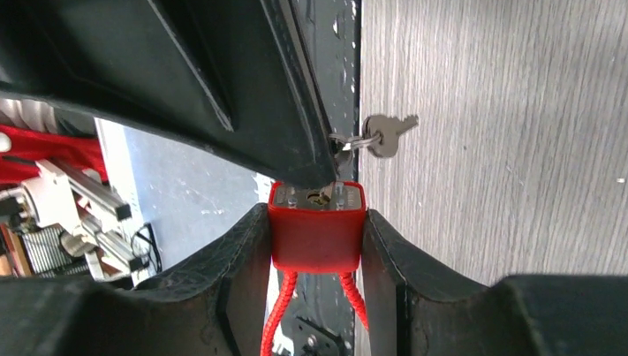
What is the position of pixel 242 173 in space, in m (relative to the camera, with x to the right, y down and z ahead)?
(-0.080, -0.005, 0.432)

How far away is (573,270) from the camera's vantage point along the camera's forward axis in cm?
22.9

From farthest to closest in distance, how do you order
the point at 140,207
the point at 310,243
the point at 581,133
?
the point at 140,207, the point at 581,133, the point at 310,243

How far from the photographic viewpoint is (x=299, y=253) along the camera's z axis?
0.137 meters

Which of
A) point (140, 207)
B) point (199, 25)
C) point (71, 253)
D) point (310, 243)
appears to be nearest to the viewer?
point (199, 25)

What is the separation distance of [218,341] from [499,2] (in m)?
0.228

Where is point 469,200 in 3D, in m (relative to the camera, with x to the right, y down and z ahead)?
(0.108, 0.016, 0.261)

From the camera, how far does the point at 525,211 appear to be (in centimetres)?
23.7

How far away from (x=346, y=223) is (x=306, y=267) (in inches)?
0.98

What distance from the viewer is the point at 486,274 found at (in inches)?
10.62

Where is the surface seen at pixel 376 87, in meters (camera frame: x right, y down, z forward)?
(0.047, -0.068, 0.283)

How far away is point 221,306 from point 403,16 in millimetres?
237

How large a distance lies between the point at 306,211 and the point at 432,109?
16.6cm

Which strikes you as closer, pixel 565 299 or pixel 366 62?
pixel 565 299

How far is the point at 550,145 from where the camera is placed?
0.709 ft

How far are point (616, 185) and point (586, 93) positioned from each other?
0.173 ft

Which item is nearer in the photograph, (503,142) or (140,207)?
(503,142)

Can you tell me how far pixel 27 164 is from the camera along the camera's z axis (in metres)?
0.895

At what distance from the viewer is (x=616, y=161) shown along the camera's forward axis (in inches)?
7.76

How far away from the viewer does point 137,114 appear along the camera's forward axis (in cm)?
9.9

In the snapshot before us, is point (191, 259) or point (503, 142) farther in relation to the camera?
point (503, 142)

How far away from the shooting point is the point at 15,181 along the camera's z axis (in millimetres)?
859

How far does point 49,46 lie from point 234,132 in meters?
0.046
